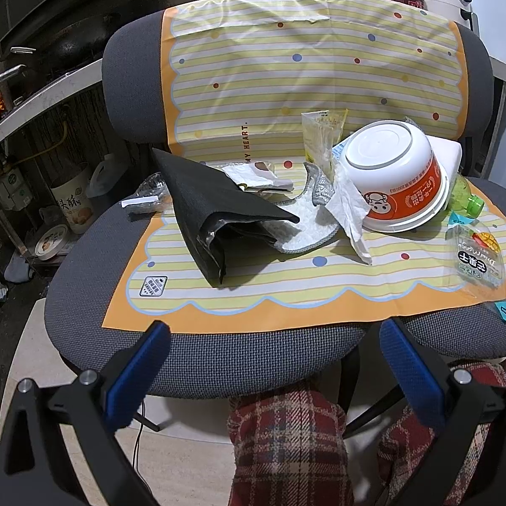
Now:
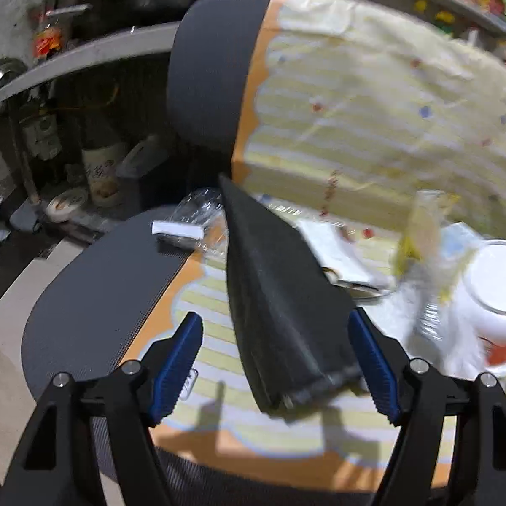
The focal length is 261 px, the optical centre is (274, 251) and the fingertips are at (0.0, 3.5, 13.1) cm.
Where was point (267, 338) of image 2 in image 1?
[184, 212]
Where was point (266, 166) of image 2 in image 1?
[194, 140]
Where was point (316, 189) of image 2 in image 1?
[235, 143]
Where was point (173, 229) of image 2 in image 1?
[136, 201]
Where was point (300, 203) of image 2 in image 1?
[229, 159]
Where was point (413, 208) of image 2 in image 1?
[303, 127]
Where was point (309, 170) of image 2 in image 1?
[225, 132]
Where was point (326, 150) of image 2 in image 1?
[232, 113]
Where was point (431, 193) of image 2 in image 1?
[317, 113]
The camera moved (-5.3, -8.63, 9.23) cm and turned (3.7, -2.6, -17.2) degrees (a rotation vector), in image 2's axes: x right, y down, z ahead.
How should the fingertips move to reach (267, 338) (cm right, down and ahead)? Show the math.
In image 1: (184, 212)
Lens distortion: small
Without the rotation = (184, 212) rotated by (-3.7, 2.6, 17.2) degrees = (210, 207)
Disparity in y = 207 − 338 = -131 px
Pixels from centre = 207 − 251 = -44 px
Depth = (focal length × move down − pixels from centre × move ahead) / disparity = (261 × (-8.63) − (-44) × 9.23) / (-131) = (-2252.43 − (-406.12)) / (-131) = -1846.31 / (-131) = 14.1 cm
Right of the camera ≈ -0.4 cm
Down from the camera ≈ 4.9 cm
From the fingertips = (right, down, depth) − fingertips = (-0.4, 4.9, 14.1) − (0.0, 3.5, 13.1) = (-0.4, 1.4, 1.0) cm
If I closed now, would that point be between the fingertips? maybe
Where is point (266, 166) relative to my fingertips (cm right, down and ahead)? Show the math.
In image 1: (194, 140)
Lens distortion: too large to triangulate
Estimated depth ≈ 34.8 cm
Right of the camera ≈ -1.1 cm
Down from the camera ≈ -11.7 cm
From the fingertips = (right, down, depth) − fingertips = (-1.1, -11.7, 34.8) − (0.0, 3.5, 13.1) = (-1.1, -15.2, 21.7) cm
If I closed now, would that point be between the fingertips? no
